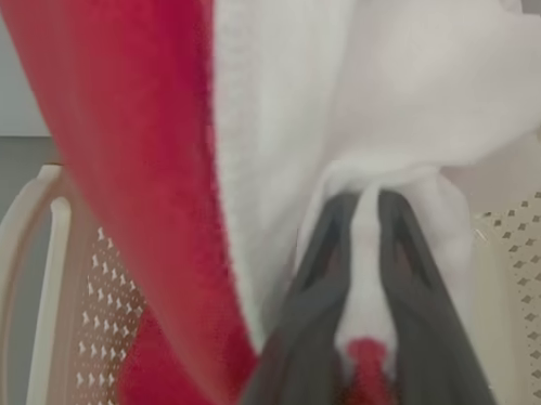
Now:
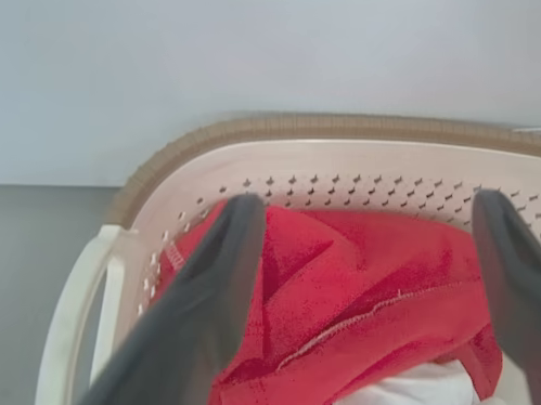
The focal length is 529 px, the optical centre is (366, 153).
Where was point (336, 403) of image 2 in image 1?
hidden
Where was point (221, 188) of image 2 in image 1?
hidden
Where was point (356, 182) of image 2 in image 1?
hidden
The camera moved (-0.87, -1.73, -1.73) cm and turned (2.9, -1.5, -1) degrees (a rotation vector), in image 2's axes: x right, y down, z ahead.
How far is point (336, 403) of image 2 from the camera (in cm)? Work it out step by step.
Match in image 1: hidden, so can't triangulate
Depth by eye ≈ 25.1 cm
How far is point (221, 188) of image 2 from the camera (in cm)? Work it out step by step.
Match in image 1: hidden, so can't triangulate
Depth by eye ≈ 27.4 cm
